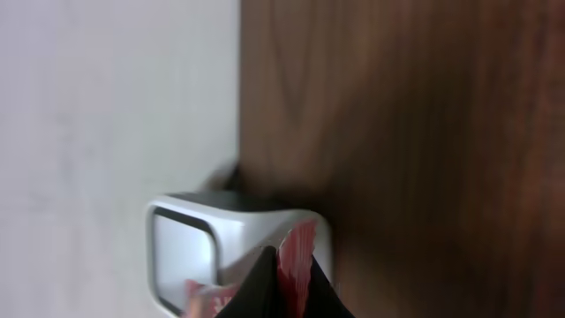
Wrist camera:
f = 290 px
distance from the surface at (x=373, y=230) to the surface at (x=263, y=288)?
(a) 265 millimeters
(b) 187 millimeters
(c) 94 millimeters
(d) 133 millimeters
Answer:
c
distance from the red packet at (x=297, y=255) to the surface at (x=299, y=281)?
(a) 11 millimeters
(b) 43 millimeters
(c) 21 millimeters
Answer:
a
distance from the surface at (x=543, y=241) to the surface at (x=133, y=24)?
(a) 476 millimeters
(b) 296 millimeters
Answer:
b
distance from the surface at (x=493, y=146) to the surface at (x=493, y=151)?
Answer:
2 millimeters
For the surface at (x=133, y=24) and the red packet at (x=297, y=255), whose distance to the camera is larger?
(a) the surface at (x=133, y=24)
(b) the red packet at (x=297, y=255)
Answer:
a
